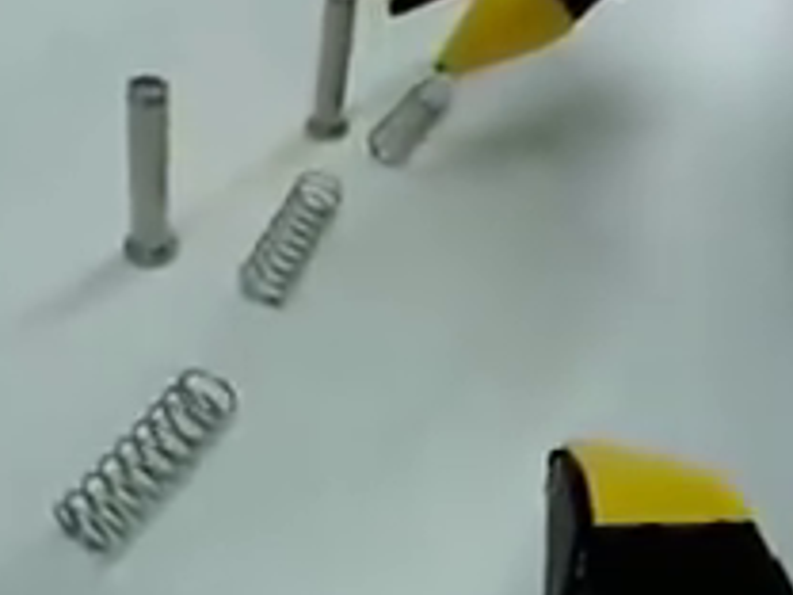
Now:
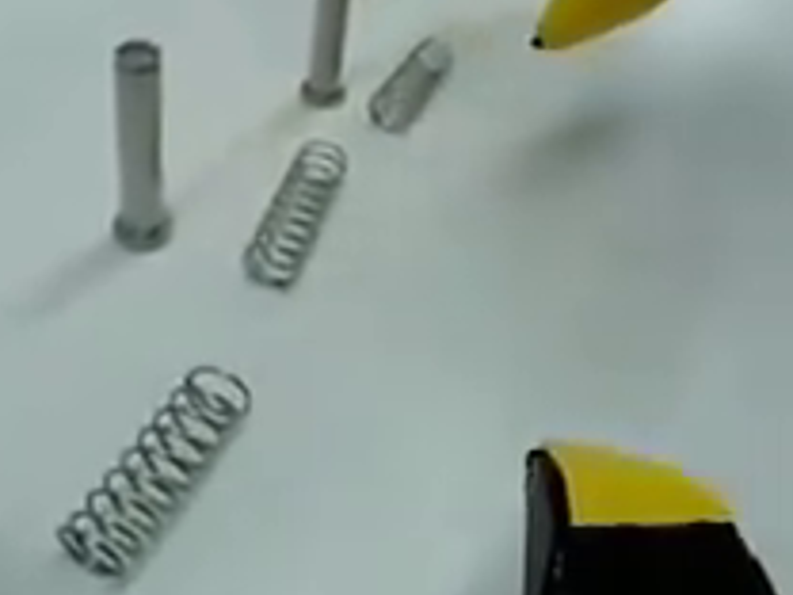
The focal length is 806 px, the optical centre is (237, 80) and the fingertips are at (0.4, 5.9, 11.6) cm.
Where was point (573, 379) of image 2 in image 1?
[547, 397]
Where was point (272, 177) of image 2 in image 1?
[271, 203]
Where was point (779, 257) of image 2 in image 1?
[752, 288]
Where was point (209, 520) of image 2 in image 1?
[197, 511]
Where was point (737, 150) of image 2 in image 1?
[720, 186]
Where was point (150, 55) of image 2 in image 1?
[159, 89]
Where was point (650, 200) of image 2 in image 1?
[634, 231]
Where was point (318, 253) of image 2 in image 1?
[310, 273]
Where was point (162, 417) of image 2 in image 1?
[154, 412]
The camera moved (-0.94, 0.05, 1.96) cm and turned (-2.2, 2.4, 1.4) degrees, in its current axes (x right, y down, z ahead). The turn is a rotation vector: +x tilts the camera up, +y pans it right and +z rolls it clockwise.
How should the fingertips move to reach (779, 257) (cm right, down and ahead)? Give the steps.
Match in image 1: (752, 288)
Lens distortion: too large to triangulate
Estimated depth ≈ 21.7 cm
Right of the camera ≈ 17.8 cm
Down from the camera ≈ 5.8 cm
From the fingertips = (right, down, depth) − fingertips = (17.8, 5.8, 21.7) − (0.4, 5.9, 11.6) = (17.4, -0.1, 10.1) cm
Is that point where the fingertips would close? no
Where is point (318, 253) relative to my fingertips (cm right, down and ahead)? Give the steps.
Match in image 1: (310, 273)
Lens distortion: small
Corrected for the turn = (310, 273) rotated by (2.2, -2.4, -1.4) degrees = (280, 239)
Parallax in x = 280 − 318 = -38 px
Pixels from centre = 280 − 237 = 43 px
Depth = (focal length × move right − pixels from centre × move ahead) ÷ parallax = (806 × (-0.94) − 43 × 1.96) ÷ (-38) = (-757.64 − 84.28) ÷ (-38) = -841.92 ÷ (-38) = 22.2 cm
Right of the camera ≈ 2.3 cm
Down from the camera ≈ 4.9 cm
From the fingertips = (right, down, depth) − fingertips = (2.3, 4.9, 22.2) − (0.4, 5.9, 11.6) = (1.9, -1.0, 10.6) cm
Is that point where the fingertips would close? no
